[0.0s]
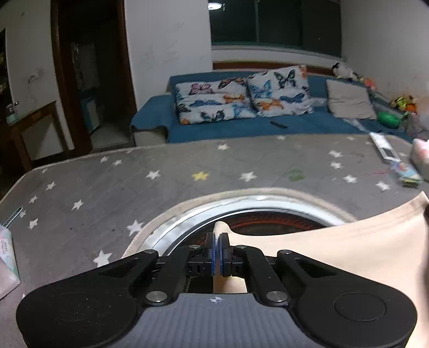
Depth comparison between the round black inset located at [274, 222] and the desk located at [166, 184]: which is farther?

desk

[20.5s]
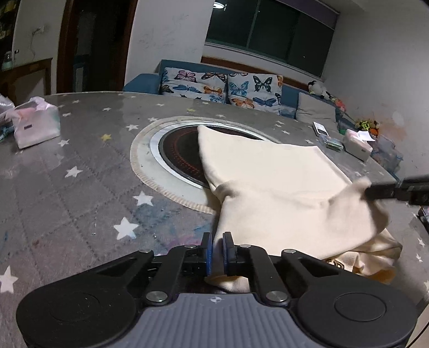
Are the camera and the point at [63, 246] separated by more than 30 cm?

No

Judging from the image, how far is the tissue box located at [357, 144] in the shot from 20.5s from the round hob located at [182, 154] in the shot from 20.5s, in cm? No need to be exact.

54

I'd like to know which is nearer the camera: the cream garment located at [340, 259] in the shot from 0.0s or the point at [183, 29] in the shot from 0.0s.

cream garment located at [340, 259] in the shot from 0.0s

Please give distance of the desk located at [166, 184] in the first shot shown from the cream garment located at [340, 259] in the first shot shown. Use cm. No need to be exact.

26

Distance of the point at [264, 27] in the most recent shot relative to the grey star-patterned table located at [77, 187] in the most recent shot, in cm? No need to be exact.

320

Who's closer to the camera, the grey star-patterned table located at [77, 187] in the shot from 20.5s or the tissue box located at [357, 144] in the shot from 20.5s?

grey star-patterned table

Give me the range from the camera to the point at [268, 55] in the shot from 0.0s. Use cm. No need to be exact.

212

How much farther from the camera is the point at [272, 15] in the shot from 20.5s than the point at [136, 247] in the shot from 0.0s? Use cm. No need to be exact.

205

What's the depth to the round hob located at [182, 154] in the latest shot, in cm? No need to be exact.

31

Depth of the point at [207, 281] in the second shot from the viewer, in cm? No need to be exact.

14

